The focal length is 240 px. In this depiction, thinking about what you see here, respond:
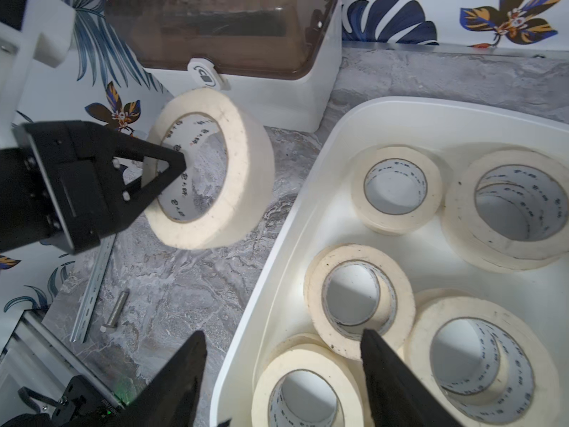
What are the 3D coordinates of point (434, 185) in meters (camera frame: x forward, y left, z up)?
(0.321, -0.202, 0.036)

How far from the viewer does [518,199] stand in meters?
0.309

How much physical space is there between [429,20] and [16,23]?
552mm

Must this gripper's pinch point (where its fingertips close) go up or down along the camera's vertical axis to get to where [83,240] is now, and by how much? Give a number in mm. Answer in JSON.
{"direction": "up", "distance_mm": 34}

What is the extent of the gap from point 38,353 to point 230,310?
0.421 meters

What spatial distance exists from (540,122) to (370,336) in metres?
0.333

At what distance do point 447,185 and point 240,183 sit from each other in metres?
0.326

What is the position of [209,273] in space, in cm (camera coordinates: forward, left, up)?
(40.3, 12.6, -9.3)

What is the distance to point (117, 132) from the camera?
0.557 ft

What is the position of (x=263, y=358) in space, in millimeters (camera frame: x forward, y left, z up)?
(336, 29, -187)

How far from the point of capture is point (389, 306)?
292mm

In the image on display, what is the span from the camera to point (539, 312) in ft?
0.923

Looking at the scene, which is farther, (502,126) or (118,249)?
(118,249)

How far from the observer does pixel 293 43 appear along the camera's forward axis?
30.0cm

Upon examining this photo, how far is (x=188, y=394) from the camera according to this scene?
81 millimetres

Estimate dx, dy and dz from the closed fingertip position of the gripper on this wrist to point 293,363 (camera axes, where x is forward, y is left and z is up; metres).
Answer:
(0.173, -0.009, -0.107)

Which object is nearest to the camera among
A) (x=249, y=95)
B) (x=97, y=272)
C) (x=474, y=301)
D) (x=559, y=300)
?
(x=474, y=301)

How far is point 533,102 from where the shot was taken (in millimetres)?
358

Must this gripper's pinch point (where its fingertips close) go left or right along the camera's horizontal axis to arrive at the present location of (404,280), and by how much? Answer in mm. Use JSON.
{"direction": "right", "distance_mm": 131}

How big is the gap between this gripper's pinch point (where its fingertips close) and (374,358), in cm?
3.3

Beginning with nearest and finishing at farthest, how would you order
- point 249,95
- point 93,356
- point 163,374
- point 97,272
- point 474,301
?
point 163,374 → point 474,301 → point 249,95 → point 93,356 → point 97,272

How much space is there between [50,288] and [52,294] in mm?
15

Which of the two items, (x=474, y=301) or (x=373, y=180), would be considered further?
(x=373, y=180)

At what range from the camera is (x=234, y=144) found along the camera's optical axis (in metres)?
0.177

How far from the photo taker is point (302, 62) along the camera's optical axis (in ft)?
1.056

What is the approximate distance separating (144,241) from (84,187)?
365mm

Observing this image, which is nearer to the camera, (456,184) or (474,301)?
(474,301)
